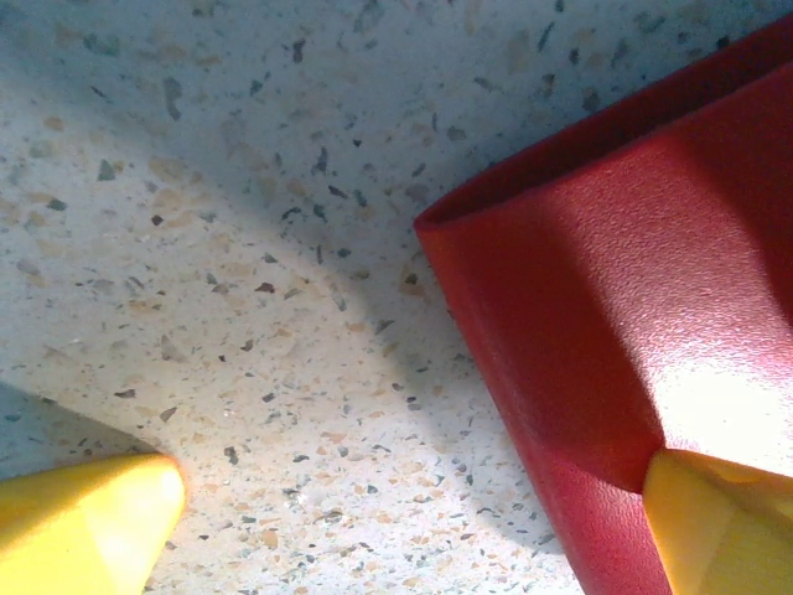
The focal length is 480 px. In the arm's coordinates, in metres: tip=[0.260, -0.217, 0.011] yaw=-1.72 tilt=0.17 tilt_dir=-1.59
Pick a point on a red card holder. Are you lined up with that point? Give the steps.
Red card holder: at (612, 265)
Where the gripper would land: (399, 459)
Gap right in the image ≈ 0.029 m
Gap up in the image ≈ 0.046 m
Image right, in the arm's axes = (cos(yaw), sin(yaw)) = (cos(-1.72), sin(-1.72)) = (-0.149, -0.989)
Image up, in the arm's axes = (-sin(yaw), cos(yaw)) = (0.989, -0.149)
Move = gap right × image right + gap up × image up = 0.029 × (-0.149, -0.989) + 0.046 × (0.989, -0.149) = (0.041, -0.036) m
Goal = tip + move = (0.260, -0.217) + (0.041, -0.036) = (0.301, -0.253) m
Length of the move = √(0.041² + (-0.036)²) = 0.055 m
Lined up (within 0.02 m)? 0.055 ≥ 0.02, so no
